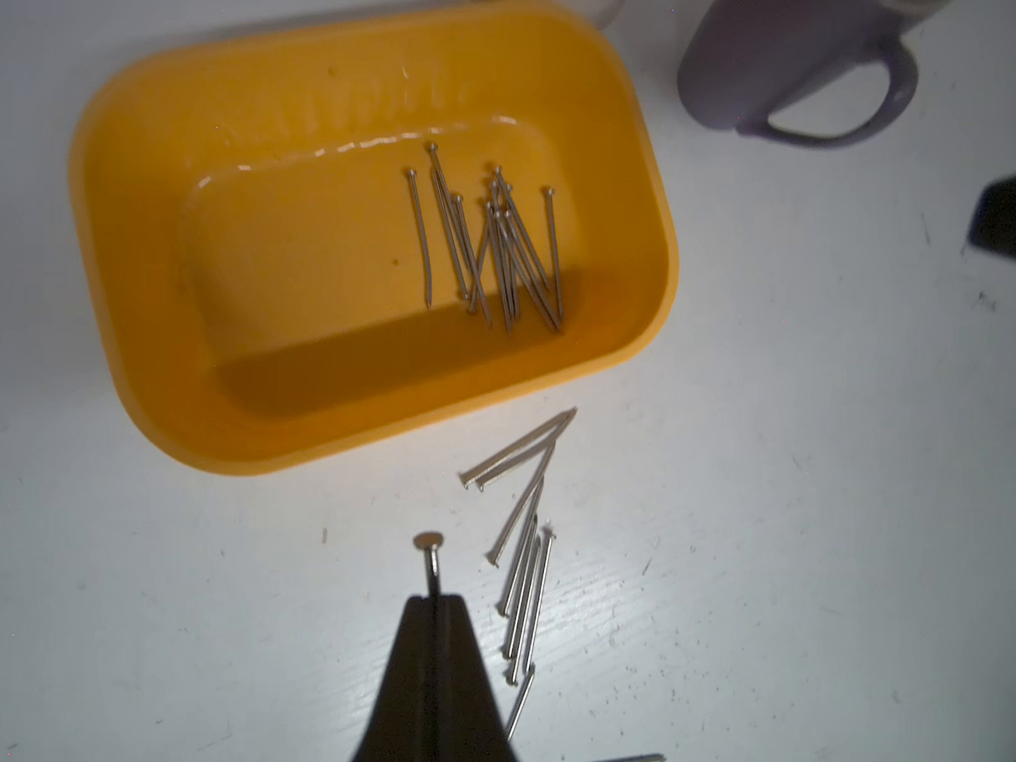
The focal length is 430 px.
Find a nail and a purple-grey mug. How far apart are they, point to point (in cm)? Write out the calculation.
Nail: pixel (409, 173), depth ~ 24.4 cm
Purple-grey mug: pixel (769, 49), depth ~ 21.5 cm
Offset in the image plane ~ 19.0 cm
Depth offset = 24.4 - 21.5 = 2.9 cm
Total distance = sqrt(offset in the image plane**2 + depth offset**2) = sqrt(19.0**2 + 2.9**2) = 19.2 cm
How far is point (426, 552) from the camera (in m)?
0.24
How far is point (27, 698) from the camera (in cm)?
20.5
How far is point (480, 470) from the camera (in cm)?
24.5
